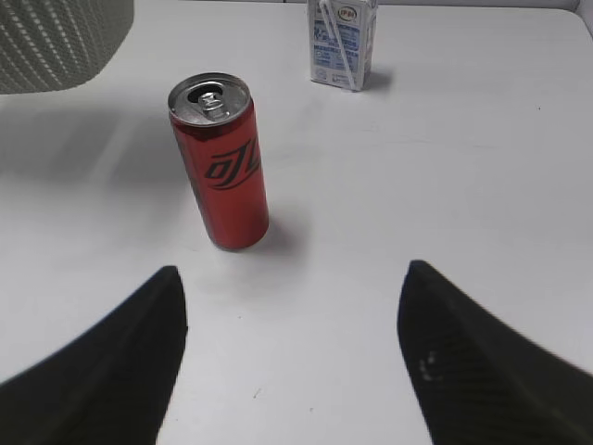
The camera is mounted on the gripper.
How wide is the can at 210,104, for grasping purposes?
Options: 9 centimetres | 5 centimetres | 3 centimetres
5 centimetres

